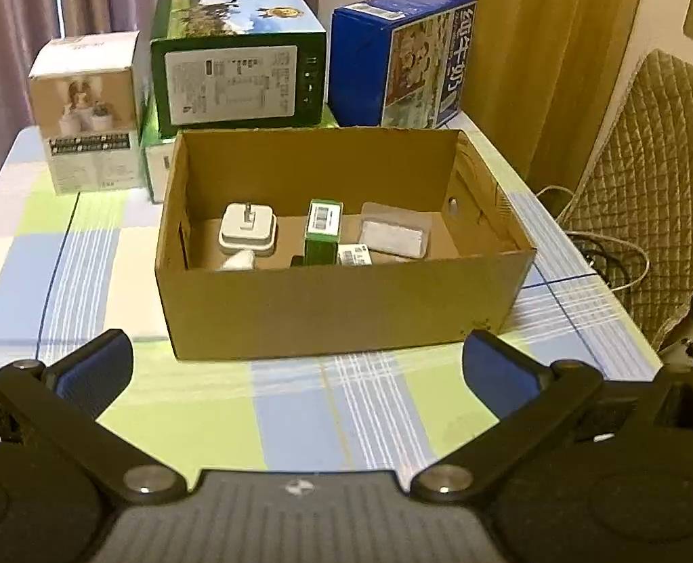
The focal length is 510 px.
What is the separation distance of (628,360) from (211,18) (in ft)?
2.105

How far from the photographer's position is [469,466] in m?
0.069

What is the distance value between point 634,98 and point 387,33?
0.672 metres

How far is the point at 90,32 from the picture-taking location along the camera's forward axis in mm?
1269

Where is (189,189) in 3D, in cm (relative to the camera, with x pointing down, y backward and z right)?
(-10.8, -57.7, -18.7)

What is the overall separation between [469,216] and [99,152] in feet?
1.556

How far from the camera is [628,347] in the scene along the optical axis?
0.541m

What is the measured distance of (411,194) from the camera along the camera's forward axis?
0.645m

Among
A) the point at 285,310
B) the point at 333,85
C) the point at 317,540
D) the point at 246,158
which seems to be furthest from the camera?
the point at 333,85

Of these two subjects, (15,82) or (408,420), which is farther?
(15,82)

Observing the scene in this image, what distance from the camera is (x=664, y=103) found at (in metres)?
0.847

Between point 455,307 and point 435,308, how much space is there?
2.2cm

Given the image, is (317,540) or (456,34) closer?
(317,540)

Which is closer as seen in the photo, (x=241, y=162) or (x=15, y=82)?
(x=241, y=162)

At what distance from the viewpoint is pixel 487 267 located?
1.464 ft

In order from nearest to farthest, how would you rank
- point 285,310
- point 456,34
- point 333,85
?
1. point 285,310
2. point 333,85
3. point 456,34

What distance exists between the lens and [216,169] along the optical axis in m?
0.565

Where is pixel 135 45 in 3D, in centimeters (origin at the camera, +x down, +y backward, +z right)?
(-30.1, -56.1, -27.2)

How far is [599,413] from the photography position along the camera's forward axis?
86mm

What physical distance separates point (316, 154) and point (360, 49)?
16.2 cm

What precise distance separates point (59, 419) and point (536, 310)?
1.882 ft

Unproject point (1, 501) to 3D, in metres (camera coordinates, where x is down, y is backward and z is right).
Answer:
(0.030, -0.049, -0.043)

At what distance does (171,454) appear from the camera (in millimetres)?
408
